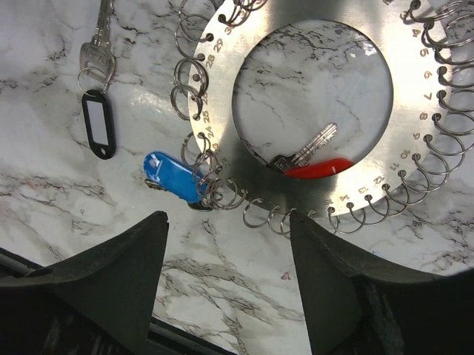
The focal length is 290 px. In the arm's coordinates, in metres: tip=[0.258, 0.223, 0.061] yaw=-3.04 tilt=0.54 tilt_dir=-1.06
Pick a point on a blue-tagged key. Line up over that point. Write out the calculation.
Blue-tagged key: at (167, 174)
Where the gripper would land: (244, 185)
Error right in the picture ≈ -0.055 m
Error up in the picture ≈ 0.003 m
Picture right, in the arm's axes = (cos(yaw), sin(yaw)) = (cos(-3.04), sin(-3.04)) = (-0.995, -0.101)
Picture up, in the arm's axes = (-sin(yaw), cos(yaw)) = (0.101, -0.995)
Move = error right · picture right + error up · picture up = -0.055 · (-0.995, -0.101) + 0.003 · (0.101, -0.995) = (0.055, 0.003) m
Goal = tip + move = (0.258, 0.223) + (0.055, 0.003) = (0.313, 0.226) m
Length of the move = √(0.055² + 0.003²) = 0.055 m
Lined up already (within 0.02 m)? 0.055 ≥ 0.02, so no
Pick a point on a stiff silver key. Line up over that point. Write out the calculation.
Stiff silver key: at (282, 163)
Where the gripper would land: (244, 185)
Error right in the picture ≈ 0.023 m
Error up in the picture ≈ 0.016 m
Picture right, in the arm's axes = (cos(yaw), sin(yaw)) = (cos(-3.04), sin(-3.04)) = (-0.995, -0.101)
Picture up, in the arm's axes = (-sin(yaw), cos(yaw)) = (0.101, -0.995)
Move = error right · picture right + error up · picture up = 0.023 · (-0.995, -0.101) + 0.016 · (0.101, -0.995) = (-0.021, -0.018) m
Goal = tip + move = (0.258, 0.223) + (-0.021, -0.018) = (0.237, 0.205) m
Length of the move = √((-0.021)² + (-0.018)²) = 0.028 m
Lined up already (within 0.02 m)? 0.028 ≥ 0.02, so no
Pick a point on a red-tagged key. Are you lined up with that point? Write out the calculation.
Red-tagged key: at (324, 169)
Where the gripper would land: (244, 185)
Error right in the picture ≈ 0.049 m
Error up in the picture ≈ 0.013 m
Picture right, in the arm's axes = (cos(yaw), sin(yaw)) = (cos(-3.04), sin(-3.04)) = (-0.995, -0.101)
Picture up, in the arm's axes = (-sin(yaw), cos(yaw)) = (0.101, -0.995)
Move = error right · picture right + error up · picture up = 0.049 · (-0.995, -0.101) + 0.013 · (0.101, -0.995) = (-0.047, -0.018) m
Goal = tip + move = (0.258, 0.223) + (-0.047, -0.018) = (0.211, 0.205) m
Length of the move = √((-0.047)² + (-0.018)²) = 0.050 m
Lined up (within 0.02 m)? 0.050 ≥ 0.02, so no
